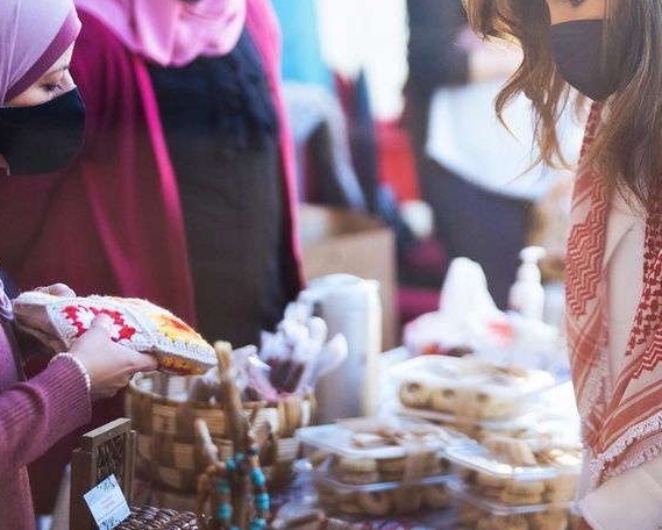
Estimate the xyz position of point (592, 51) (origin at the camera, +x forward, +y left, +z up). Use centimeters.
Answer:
(187, -38, 31)

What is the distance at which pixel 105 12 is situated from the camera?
3.01m

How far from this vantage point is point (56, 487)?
2.66 meters

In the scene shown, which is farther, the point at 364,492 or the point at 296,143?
the point at 296,143

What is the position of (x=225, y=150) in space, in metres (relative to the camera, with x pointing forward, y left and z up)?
(3.12, 0.25, 0.28)

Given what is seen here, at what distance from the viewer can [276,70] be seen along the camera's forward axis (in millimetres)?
3366

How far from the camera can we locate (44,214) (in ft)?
8.59

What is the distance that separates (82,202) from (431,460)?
0.96m

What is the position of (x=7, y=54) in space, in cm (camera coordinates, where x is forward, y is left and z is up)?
(160, 39, 26)

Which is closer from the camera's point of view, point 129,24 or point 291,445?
point 291,445

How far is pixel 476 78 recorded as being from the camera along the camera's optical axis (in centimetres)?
454

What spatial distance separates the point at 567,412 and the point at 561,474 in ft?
1.19

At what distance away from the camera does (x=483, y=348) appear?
2967 millimetres

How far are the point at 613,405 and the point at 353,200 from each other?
9.08 ft

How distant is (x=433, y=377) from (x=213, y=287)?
0.66 metres

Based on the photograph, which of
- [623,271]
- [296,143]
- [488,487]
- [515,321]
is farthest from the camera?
[296,143]

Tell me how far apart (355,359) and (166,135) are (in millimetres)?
711

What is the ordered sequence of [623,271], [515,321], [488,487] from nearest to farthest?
[623,271] < [488,487] < [515,321]

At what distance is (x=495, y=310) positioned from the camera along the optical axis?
3252 millimetres

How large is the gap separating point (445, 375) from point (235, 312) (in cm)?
63

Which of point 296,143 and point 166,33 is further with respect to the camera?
point 296,143

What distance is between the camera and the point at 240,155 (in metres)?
3.15

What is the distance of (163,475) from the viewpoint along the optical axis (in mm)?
2321
